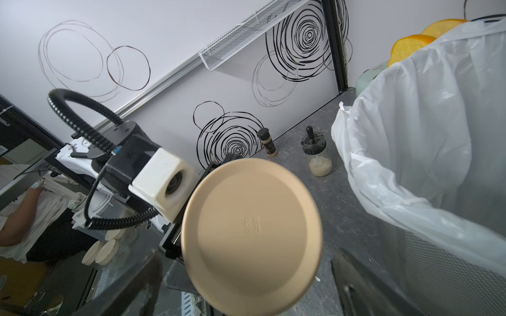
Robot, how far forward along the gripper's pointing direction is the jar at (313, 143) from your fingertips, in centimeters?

About 36.7 centimeters, forward only.

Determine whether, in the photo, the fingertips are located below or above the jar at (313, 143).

The fingertips appear below the jar at (313, 143) in the photo.

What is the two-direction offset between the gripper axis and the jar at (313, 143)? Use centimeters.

To line the gripper up with the jar at (313, 143) in its own frame, it should move 16.8 centimeters to the right and 8.7 centimeters down.

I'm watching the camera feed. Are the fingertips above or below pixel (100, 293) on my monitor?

In the photo, the fingertips are above pixel (100, 293).

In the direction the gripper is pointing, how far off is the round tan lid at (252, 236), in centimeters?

Around 0.7 centimeters to go.

